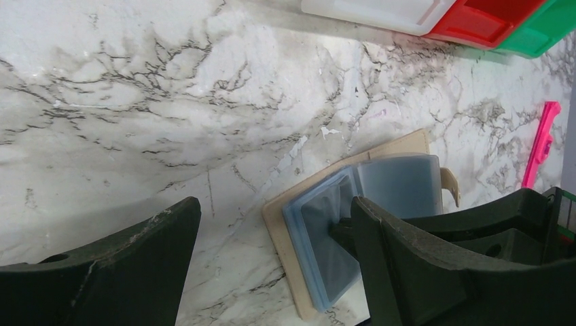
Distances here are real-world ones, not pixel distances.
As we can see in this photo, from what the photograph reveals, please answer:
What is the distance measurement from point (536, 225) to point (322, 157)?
0.435 ft

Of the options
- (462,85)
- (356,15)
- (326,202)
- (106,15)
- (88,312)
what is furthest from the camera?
(462,85)

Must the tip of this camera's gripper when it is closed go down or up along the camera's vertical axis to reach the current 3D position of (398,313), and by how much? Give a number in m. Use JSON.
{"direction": "down", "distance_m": 0.026}

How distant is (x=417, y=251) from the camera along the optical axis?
7.9 centimetres

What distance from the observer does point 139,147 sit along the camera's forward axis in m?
0.153

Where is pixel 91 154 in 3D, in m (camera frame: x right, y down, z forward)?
(-0.097, -0.006, 0.141)

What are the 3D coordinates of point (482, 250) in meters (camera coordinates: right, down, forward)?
(0.084, 0.037, 0.128)

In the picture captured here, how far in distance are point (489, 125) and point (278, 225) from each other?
33.0 cm

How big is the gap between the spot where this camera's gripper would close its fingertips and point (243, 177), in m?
0.047

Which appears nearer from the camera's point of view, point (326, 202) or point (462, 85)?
point (326, 202)

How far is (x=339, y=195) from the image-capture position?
0.740ft

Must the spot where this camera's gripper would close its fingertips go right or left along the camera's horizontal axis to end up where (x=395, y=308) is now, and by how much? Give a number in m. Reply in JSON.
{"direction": "right", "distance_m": 0.040}

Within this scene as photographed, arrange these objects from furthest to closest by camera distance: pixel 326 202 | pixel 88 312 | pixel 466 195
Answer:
pixel 466 195
pixel 326 202
pixel 88 312

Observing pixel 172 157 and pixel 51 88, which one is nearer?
pixel 51 88

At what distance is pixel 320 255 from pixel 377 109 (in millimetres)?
131

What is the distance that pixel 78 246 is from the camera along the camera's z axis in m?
0.142

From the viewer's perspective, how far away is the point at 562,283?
0.133 feet

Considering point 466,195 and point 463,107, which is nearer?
point 463,107

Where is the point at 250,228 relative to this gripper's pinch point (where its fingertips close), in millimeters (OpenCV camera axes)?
(-20, 22, 46)

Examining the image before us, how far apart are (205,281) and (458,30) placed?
0.278 meters

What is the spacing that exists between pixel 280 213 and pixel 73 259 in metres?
0.143

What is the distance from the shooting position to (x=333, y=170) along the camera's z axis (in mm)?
231

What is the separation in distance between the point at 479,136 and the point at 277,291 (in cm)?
31.5

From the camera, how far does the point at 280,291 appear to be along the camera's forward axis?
0.214 metres

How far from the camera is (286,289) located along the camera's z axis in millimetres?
218

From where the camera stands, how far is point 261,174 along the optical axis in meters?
0.195

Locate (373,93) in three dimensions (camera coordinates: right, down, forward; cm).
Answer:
(7.0, -6.2, 24.8)
